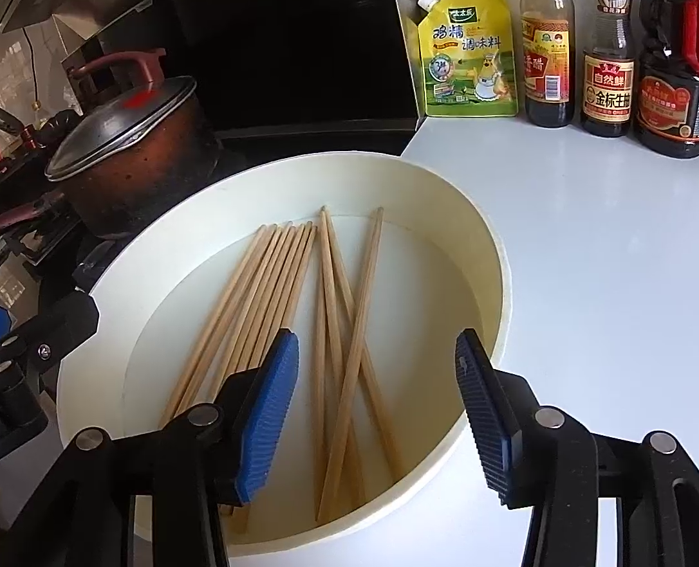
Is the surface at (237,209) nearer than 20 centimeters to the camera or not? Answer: no
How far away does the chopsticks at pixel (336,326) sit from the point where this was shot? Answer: 25.0 centimeters
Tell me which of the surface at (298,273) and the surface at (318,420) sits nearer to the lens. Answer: the surface at (318,420)
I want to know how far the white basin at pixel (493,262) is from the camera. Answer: 19.4 centimeters
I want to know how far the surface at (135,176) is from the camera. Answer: 31.5 centimeters
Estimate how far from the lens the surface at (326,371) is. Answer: 23.5 centimeters
